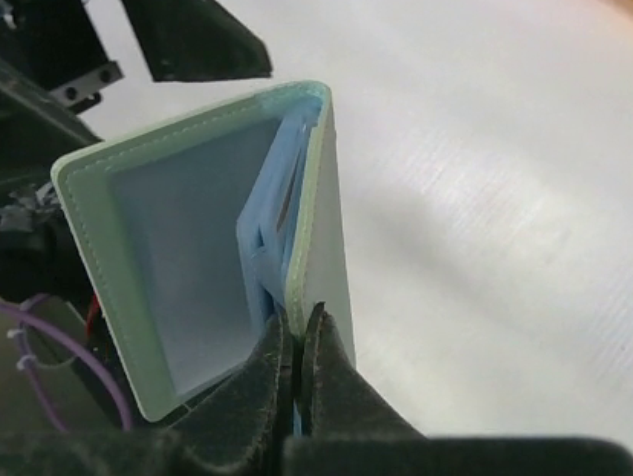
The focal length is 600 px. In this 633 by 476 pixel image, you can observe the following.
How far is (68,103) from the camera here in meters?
0.269

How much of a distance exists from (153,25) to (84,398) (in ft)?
1.266

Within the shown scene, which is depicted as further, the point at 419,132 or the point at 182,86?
the point at 182,86

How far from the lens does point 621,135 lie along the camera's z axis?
15.31 inches

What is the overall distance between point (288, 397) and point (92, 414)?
1.618 ft

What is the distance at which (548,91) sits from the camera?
0.416 meters

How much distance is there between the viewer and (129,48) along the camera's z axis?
0.611 metres

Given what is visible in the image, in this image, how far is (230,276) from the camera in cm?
20.0

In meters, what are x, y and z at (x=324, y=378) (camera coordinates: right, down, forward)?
(0.001, 0.024, 0.100)

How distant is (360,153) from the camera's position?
47.1 cm

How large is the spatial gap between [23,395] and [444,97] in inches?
18.51

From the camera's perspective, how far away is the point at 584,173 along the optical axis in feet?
1.292

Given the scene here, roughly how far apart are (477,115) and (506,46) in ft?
0.182

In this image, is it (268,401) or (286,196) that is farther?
(286,196)

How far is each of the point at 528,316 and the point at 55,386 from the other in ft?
1.394

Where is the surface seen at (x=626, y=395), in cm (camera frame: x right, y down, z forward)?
(18.8, 9.5, 35.6)

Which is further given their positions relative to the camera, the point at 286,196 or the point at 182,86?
the point at 182,86

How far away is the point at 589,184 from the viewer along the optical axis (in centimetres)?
39.1

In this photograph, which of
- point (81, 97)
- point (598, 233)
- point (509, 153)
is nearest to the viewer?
point (81, 97)

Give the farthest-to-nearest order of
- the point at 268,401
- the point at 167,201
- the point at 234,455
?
the point at 167,201, the point at 268,401, the point at 234,455

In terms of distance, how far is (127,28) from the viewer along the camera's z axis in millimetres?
618

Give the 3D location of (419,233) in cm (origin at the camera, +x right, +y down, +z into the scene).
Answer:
(7.5, -0.3, 43.6)

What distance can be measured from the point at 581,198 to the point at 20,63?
0.332 metres
